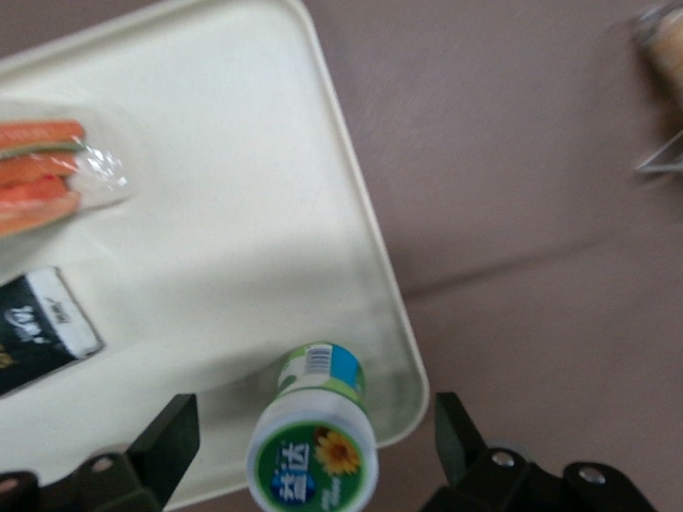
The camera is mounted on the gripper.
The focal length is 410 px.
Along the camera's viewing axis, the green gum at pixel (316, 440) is 0.158 meters out.
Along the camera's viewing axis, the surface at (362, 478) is 0.158 meters out.
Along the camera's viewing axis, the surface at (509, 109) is 0.215 meters out.
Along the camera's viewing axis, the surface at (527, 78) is 0.213 meters out.
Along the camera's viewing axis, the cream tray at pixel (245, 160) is 0.219 meters out.
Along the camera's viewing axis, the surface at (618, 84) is 0.212 meters out.
